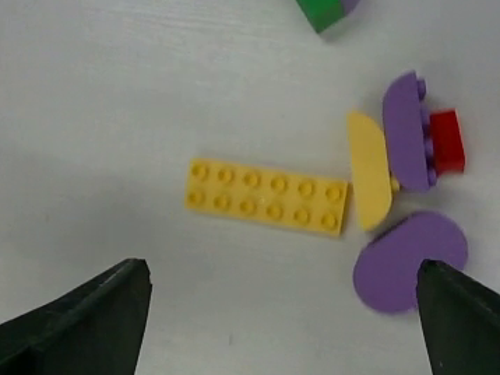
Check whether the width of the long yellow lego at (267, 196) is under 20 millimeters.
No.

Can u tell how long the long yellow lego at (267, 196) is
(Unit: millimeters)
95 millimeters.

